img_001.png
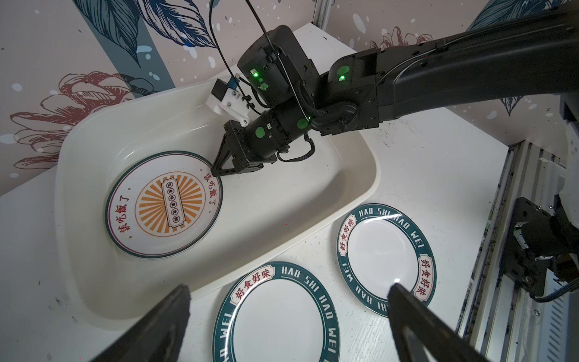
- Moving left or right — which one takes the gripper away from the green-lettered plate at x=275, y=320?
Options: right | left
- right
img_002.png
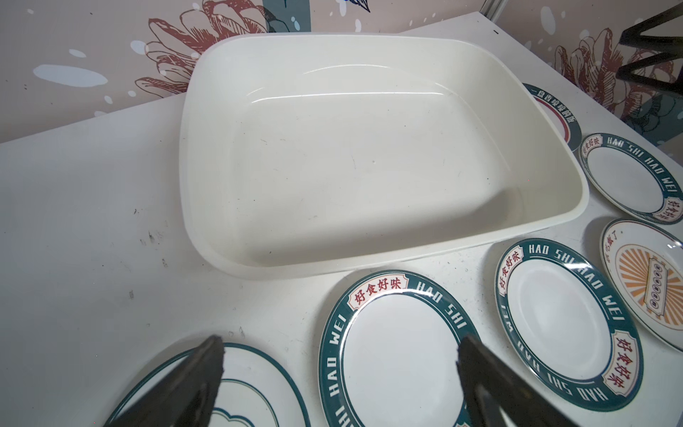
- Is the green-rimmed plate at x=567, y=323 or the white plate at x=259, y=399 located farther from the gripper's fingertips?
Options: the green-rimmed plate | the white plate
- the green-rimmed plate
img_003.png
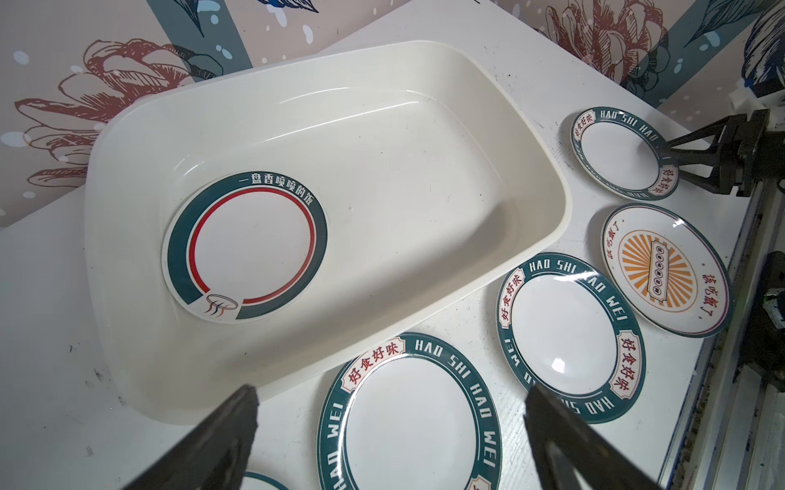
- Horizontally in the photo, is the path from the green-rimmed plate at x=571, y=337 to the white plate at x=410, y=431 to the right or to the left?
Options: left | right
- left
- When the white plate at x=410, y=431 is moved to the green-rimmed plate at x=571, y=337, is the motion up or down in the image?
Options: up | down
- up
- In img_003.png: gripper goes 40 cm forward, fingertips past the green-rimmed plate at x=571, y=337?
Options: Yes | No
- Yes
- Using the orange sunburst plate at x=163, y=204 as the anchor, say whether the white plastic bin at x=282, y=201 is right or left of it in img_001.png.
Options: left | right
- right
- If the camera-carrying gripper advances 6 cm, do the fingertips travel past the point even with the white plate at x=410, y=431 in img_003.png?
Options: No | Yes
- No
